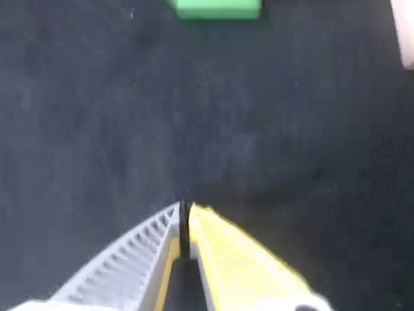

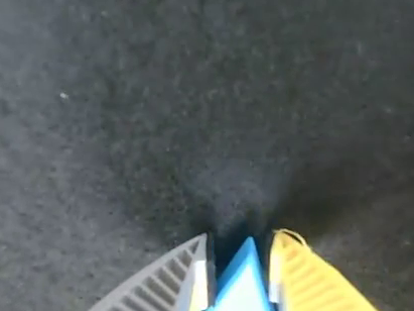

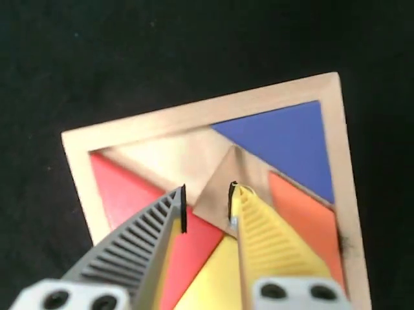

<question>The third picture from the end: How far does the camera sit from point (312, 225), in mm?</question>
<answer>126</answer>
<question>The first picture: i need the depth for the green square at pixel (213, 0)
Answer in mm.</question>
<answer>133</answer>
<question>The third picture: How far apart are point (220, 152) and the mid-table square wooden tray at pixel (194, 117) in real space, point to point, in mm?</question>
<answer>20</answer>
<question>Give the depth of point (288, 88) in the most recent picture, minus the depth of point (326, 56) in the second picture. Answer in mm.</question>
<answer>43</answer>
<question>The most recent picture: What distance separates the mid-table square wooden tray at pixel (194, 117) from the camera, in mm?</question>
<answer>135</answer>
